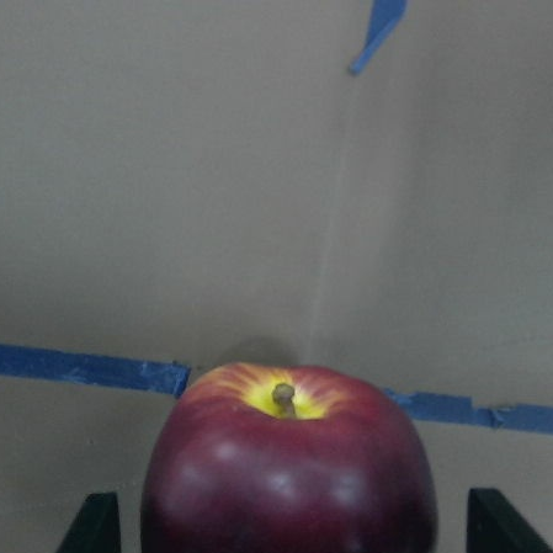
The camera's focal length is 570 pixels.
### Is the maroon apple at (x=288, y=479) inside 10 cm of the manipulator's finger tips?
yes

